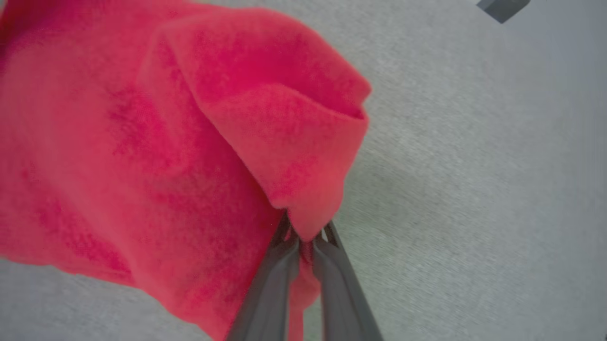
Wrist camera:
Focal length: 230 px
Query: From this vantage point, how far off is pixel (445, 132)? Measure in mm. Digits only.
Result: 173
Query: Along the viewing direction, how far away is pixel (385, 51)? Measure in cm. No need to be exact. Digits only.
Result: 17
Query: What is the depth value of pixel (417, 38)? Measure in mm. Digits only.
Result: 180
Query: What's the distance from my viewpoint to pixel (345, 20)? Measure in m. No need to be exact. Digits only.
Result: 0.17
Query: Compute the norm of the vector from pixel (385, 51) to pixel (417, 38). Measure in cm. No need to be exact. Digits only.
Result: 3
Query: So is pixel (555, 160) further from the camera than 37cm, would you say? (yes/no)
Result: No
